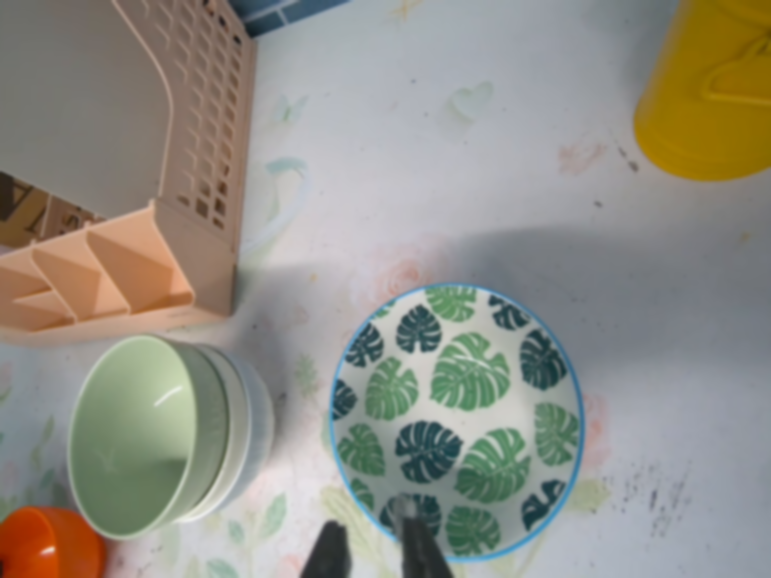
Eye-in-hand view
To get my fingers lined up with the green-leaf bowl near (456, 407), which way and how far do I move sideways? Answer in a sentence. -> Seen from the wrist camera, the green-leaf bowl near (456, 407) is offset from the fingertips by 5.6 centimeters to the right.
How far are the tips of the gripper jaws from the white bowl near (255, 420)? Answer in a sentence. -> Measured at the fingertips, my distance to the white bowl near (255, 420) is 17.3 centimeters.
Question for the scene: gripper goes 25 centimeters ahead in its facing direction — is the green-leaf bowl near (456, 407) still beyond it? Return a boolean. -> False
